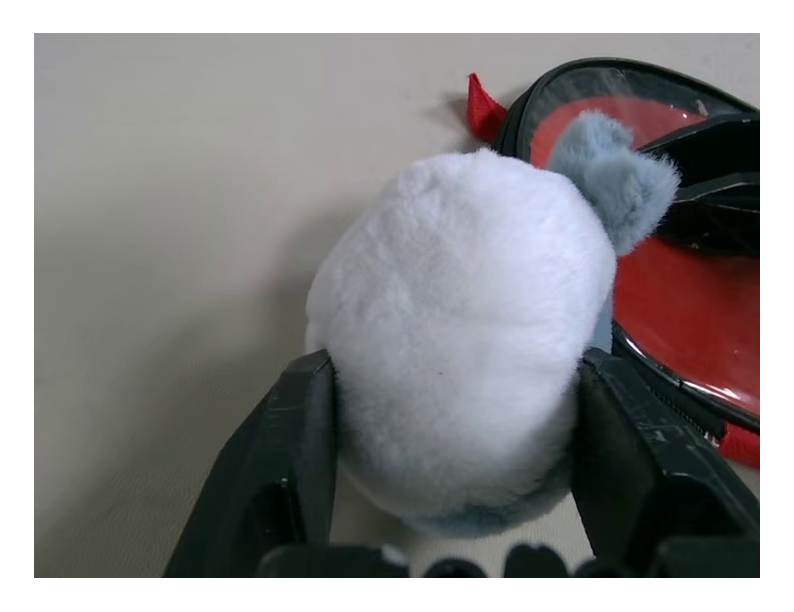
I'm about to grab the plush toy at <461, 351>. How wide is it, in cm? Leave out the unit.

5.8

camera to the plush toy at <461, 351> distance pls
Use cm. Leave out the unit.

7.6

